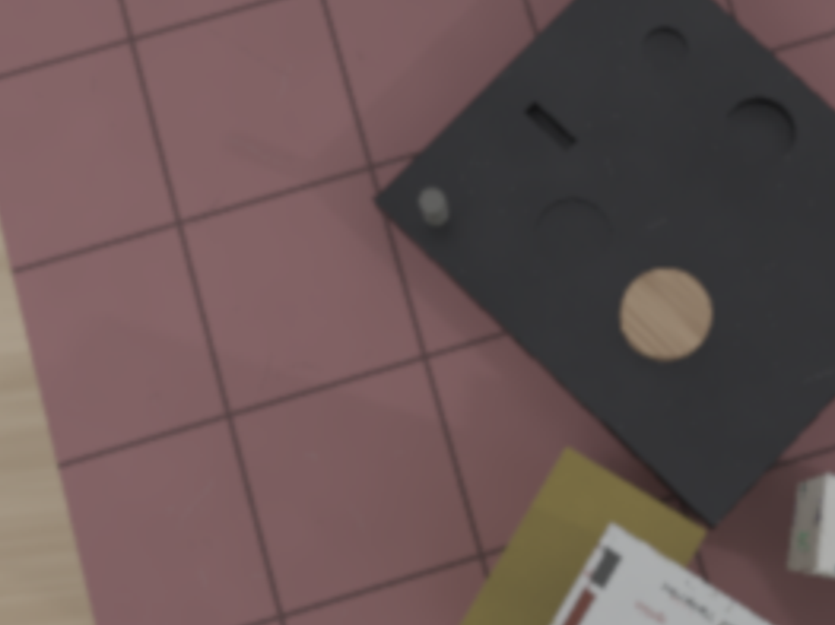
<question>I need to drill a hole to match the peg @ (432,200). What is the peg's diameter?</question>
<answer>0.7 cm</answer>
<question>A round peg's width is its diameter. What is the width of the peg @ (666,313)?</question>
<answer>2.5 cm</answer>
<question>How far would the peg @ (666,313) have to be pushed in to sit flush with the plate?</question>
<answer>0.7 cm</answer>
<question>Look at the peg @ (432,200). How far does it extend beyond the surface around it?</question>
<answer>2.0 cm</answer>
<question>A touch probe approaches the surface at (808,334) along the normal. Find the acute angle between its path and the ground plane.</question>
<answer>90°</answer>
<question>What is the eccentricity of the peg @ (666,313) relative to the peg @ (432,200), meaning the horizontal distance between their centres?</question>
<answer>7.1 cm</answer>
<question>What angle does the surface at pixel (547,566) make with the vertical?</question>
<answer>90°</answer>
